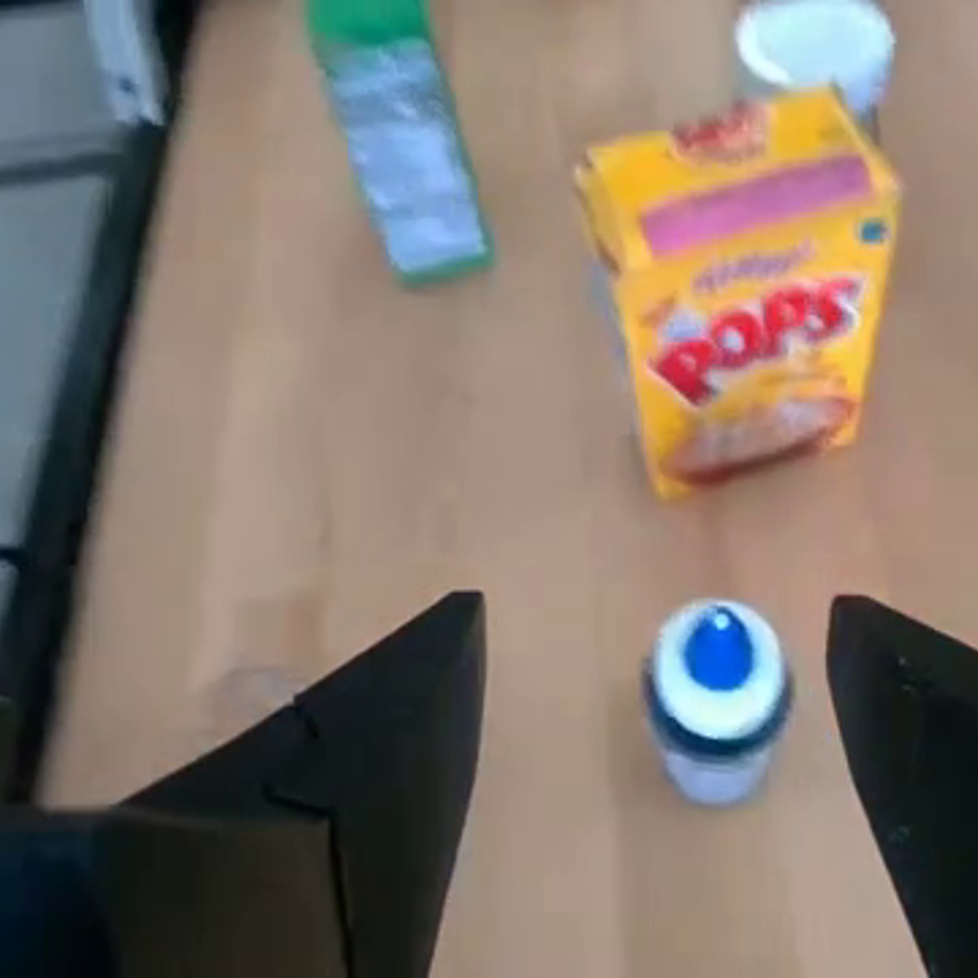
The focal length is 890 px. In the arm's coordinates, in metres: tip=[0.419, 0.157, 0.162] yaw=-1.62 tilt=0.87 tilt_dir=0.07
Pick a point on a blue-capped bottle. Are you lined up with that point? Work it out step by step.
Blue-capped bottle: at (715, 683)
Where the gripper would land if lowered straight down: (705, 828)
Gap right in the image ~ 0.005 m
Gap up in the image ~ 0.015 m
Image right, in the arm's axes = (cos(yaw), sin(yaw)) = (cos(-1.62), sin(-1.62)) = (-0.049, -0.999)
Image up, in the arm's axes = (-sin(yaw), cos(yaw)) = (0.999, -0.049)
Move = gap right * image right + gap up * image up = 0.005 * (-0.049, -0.999) + 0.015 * (0.999, -0.049) = (0.015, -0.006) m
Target = tip + move = (0.419, 0.157) + (0.015, -0.006) = (0.434, 0.151) m
Length of the move = sqrt(0.015**2 + (-0.006)**2) = 0.016 m
Lined up (within 0.02 m)? 0.016 < 0.02, so yes
